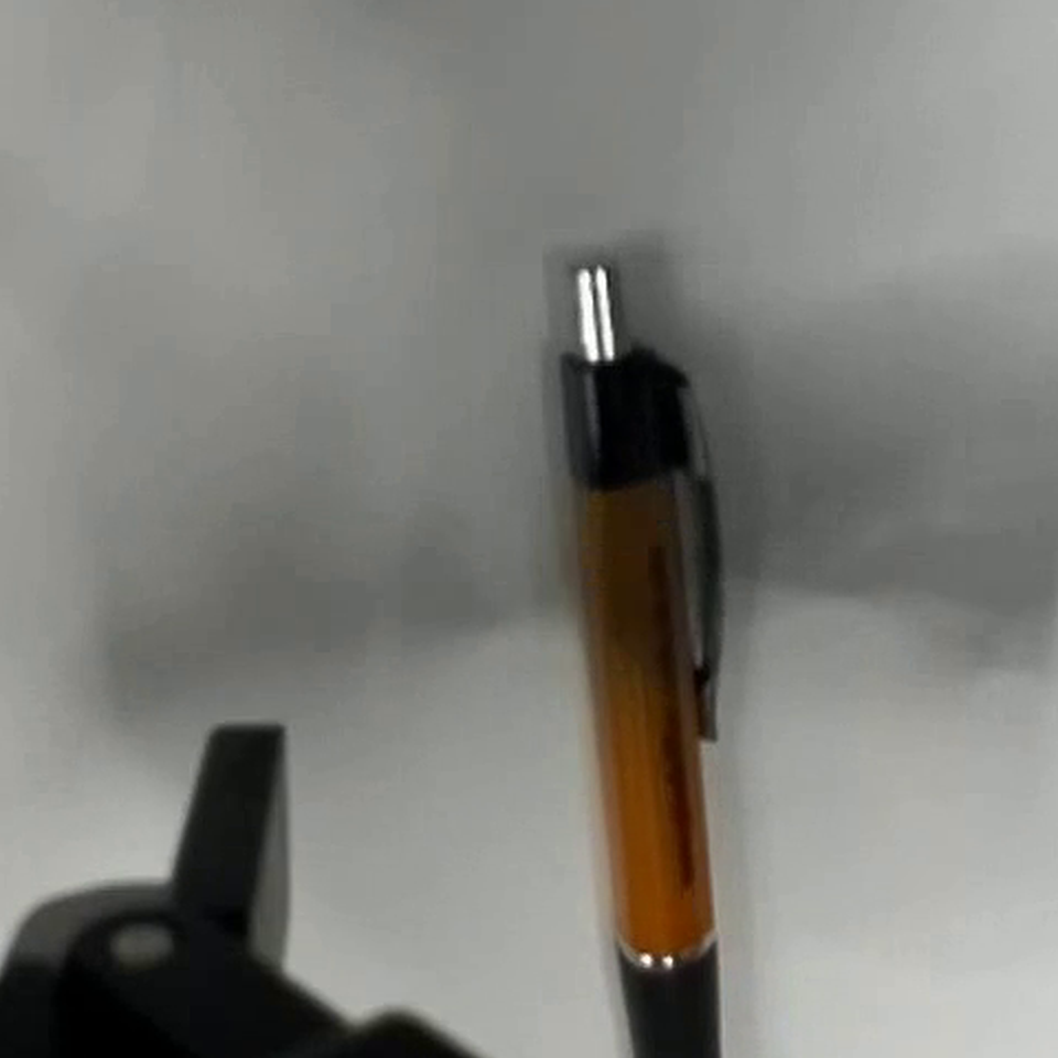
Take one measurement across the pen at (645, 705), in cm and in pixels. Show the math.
Physical size ≈ 1.5 cm
Opposite edges: (592, 711), (714, 699)
Size in pixels = sqrt((714 - 592)^2 + (711 - 699)^2) = 123 px
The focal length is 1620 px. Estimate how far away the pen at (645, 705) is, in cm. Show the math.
Distance = focal length * physical size / size in pixels = 1620 * 1.5 / 123 = 19.8 cm
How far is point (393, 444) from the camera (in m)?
0.189
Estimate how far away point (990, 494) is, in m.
0.190
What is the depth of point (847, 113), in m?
0.174
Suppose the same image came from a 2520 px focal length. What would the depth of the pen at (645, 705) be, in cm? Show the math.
Distance = focal length * physical size / size in pixels = 2520 * 1.5 / 123 = 30.7 cm
